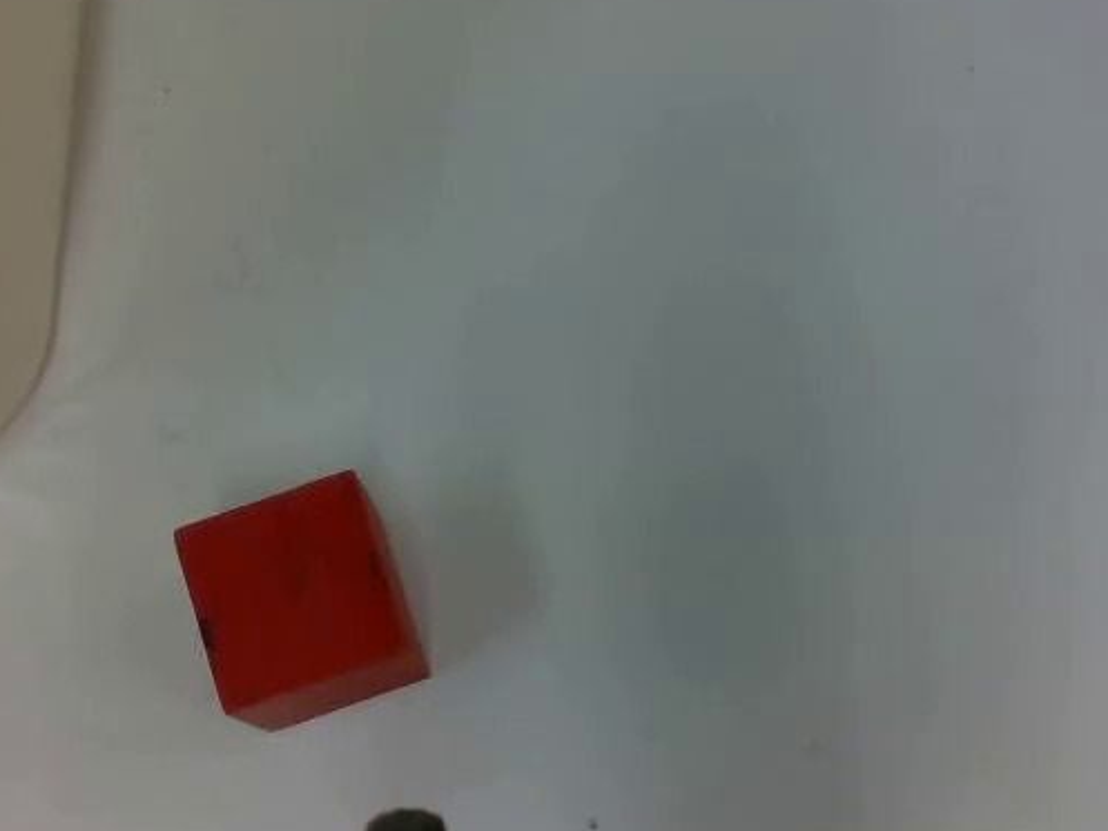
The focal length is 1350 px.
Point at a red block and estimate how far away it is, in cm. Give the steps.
Pixel: (299, 598)
Endpoints: (262, 500), (334, 709)
Size in the image = sqrt((334 - 262)^2 + (709 - 500)^2) = 221 px
Physical size ≈ 6.0 cm
Distance from the camera = focal length * physical size / size in the image = 1350 * 6.0 / 221 = 36.7 cm
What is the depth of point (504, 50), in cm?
42.8
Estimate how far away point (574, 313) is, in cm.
40.6
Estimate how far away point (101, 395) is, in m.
0.409
